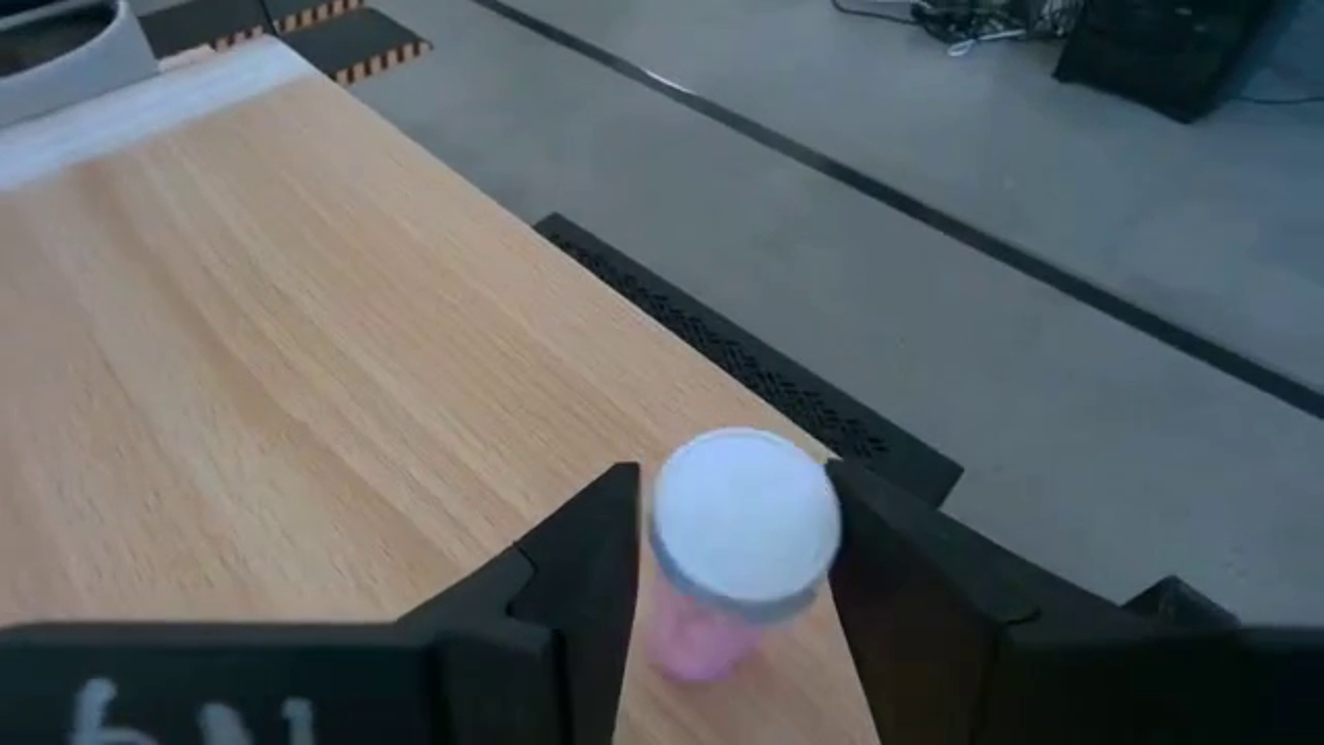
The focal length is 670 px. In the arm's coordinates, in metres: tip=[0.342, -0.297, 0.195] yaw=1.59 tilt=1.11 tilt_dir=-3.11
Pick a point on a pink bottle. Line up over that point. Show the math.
Pink bottle: pixel (747, 514)
Going straight down, the gripper lands at: (734, 489)
Error right in the picture ≈ 0.001 m
Error up in the picture ≈ -0.012 m
Picture right, in the arm's axes = (cos(yaw), sin(yaw)) = (cos(1.59), sin(1.59)) = (-0.019, 1.000)
Picture up, in the arm's axes = (-sin(yaw), cos(yaw)) = (-1.000, -0.019)
Move = error right × picture right + error up × picture up = 0.001 × (-0.019, 1.000) + (-0.012) × (-1.000, -0.019) = (0.012, 0.001) m
Goal = tip + move = (0.342, -0.297) + (0.012, 0.001) = (0.354, -0.296) m
Distance to move = √(0.012² + 0.001²) = 0.012 m
Lined up already (within 0.02 m)? 0.012 < 0.02, so yes
